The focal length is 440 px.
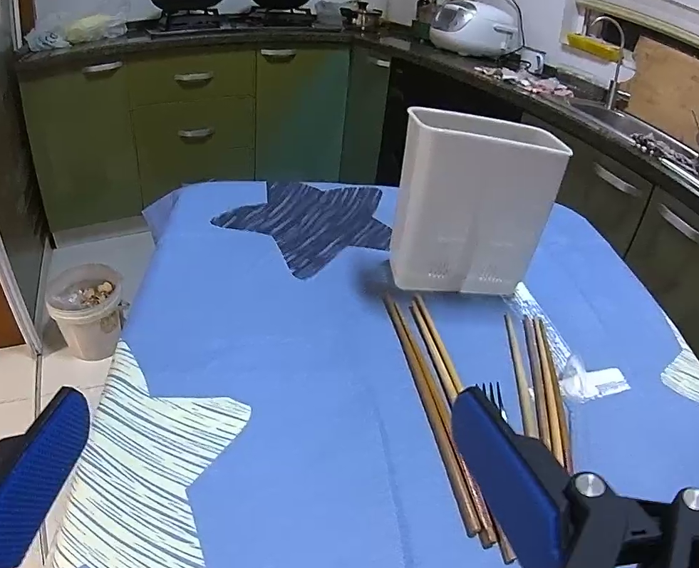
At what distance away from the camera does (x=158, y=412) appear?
0.272 m

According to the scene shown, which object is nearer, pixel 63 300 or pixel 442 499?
pixel 442 499

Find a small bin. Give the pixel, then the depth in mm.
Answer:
[85, 306], 1073 mm

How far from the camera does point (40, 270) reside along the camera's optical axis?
4.290 ft

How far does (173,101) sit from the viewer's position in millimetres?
1398

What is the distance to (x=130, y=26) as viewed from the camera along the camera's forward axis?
147.3cm

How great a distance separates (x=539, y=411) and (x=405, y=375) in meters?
0.114

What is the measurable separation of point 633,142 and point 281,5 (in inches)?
56.67

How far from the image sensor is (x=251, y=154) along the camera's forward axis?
1.701m

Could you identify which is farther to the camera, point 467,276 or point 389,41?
point 389,41

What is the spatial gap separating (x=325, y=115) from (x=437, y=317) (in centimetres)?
154.5

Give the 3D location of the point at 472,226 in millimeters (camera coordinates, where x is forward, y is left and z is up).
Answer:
(373, -109, 49)

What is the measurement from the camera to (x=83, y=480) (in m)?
0.217

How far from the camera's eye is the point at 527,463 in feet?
0.269

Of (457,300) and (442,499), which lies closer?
(442,499)

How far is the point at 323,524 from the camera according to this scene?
0.758ft

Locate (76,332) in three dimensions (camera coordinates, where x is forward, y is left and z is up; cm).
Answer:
(106.4, 76.4, -14.5)

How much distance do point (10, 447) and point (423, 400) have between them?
11.14 inches
